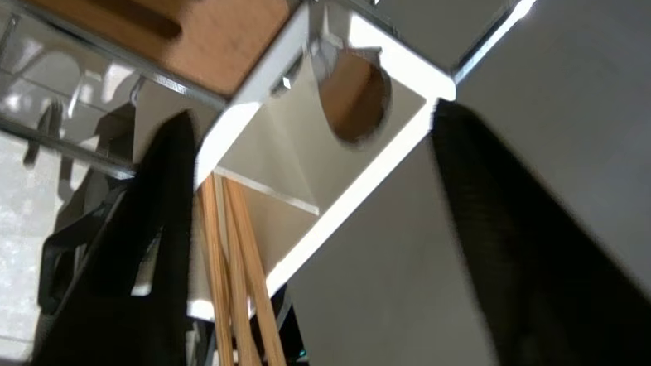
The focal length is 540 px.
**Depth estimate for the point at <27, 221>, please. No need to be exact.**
Approximately 36 inches

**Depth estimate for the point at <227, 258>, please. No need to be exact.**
Approximately 11 inches

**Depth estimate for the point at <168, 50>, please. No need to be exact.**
Approximately 7 inches

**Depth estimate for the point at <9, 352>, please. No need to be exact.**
Approximately 44 inches

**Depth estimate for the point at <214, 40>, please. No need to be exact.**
Approximately 7 inches

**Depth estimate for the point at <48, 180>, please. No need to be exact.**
Approximately 35 inches

